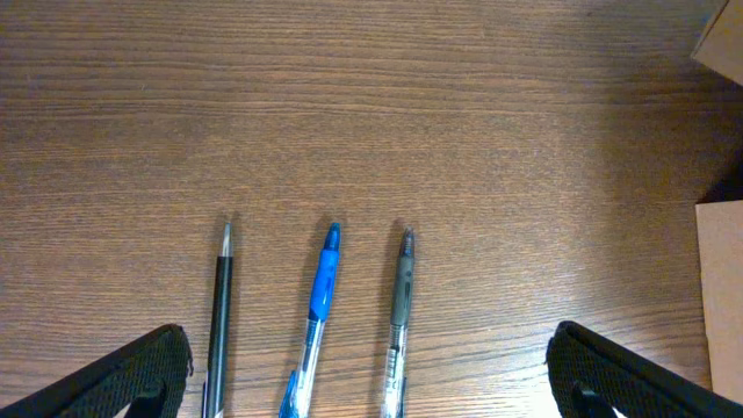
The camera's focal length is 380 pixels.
Assuming x increases rightward, does the cardboard seen at 723,34 have a smaller x-coordinate than the image's centre pixel?

No

Which side edge of the image, right or left, would the black pen seen at 213,401 reach if pushed sideways along the longest route out?

Right

Gust hitting the black pen seen at 213,401 on its outward-facing side: would it move left or right in the photo?

Right

If this photo were mirrored horizontally, on which side of the gripper would the blue pen seen at 295,401 appear, left or right?

Right

